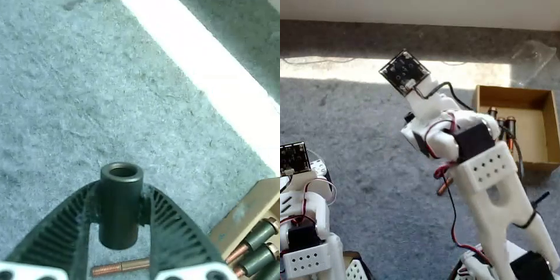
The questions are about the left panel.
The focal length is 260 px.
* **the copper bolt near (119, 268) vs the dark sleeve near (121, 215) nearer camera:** dark sleeve
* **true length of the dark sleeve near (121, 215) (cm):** 3.9
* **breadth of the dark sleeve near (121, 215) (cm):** 1.9
